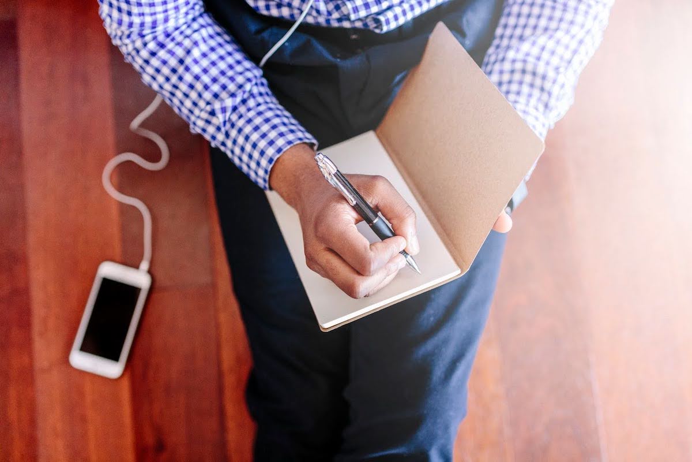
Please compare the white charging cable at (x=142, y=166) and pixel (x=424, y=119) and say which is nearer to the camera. Pixel (x=424, y=119)
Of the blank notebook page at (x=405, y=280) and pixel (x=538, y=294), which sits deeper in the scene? Pixel (x=538, y=294)
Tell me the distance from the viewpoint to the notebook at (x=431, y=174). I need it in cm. Approximately 55.7 cm
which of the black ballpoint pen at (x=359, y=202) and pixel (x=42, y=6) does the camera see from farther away Pixel (x=42, y=6)
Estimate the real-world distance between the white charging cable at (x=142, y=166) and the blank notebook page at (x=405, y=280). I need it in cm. Approximately 37.3 cm
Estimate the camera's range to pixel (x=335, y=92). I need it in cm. Approximately 62.5 cm
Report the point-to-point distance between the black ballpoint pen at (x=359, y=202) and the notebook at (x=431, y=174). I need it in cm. Approximately 6.9 cm
